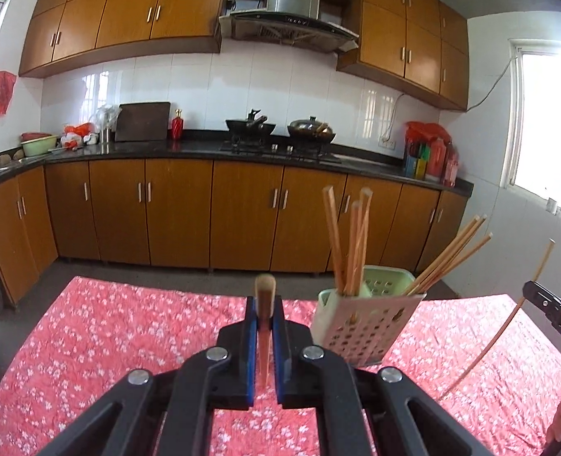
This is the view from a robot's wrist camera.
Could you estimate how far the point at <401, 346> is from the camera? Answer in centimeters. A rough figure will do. I'd say 37 cm.
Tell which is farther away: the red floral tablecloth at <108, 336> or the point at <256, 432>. My answer is the red floral tablecloth at <108, 336>.
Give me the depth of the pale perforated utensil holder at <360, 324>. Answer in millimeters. The depth is 281 mm.
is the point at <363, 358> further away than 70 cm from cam no
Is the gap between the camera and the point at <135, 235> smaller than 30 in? no
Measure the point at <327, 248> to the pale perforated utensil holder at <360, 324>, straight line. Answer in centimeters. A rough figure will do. ~132 cm
